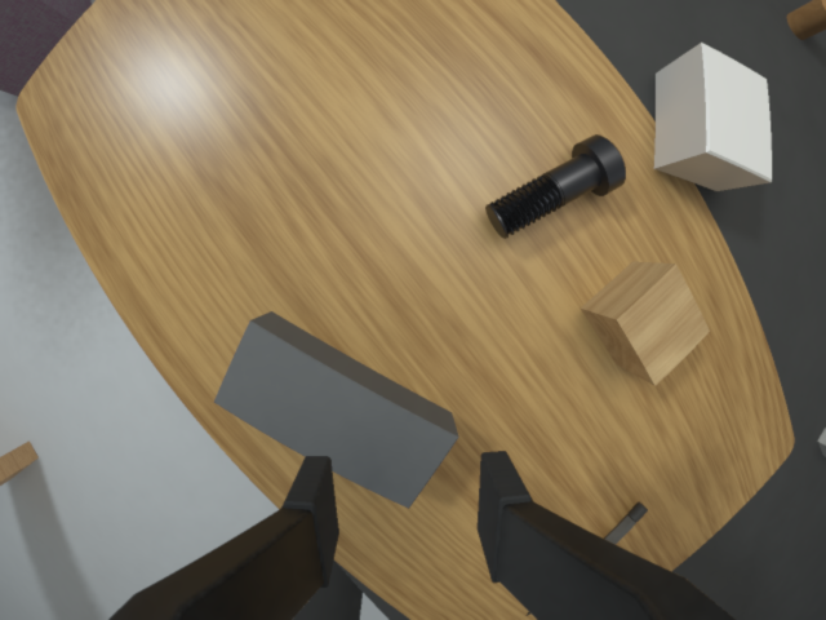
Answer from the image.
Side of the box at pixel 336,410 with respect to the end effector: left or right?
Left, judging by the image.

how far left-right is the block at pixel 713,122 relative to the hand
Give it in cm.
Something like 15.4 cm right.

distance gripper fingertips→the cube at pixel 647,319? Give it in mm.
Estimated at 144 mm.

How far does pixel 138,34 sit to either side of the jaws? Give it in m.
From here, 0.180 m left.

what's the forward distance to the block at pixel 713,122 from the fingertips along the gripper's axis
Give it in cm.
6.6 cm forward.

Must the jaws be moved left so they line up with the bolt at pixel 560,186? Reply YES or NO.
NO

